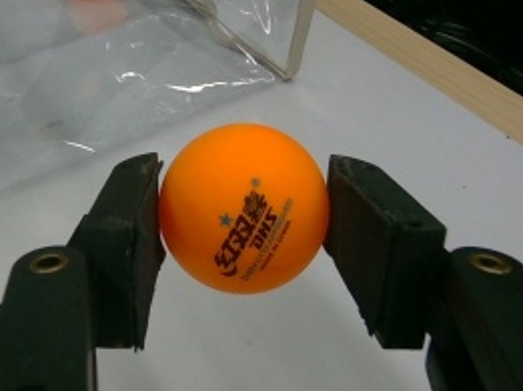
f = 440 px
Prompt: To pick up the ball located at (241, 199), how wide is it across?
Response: Edge to edge, the ball located at (241, 199) spans 3.6 cm.

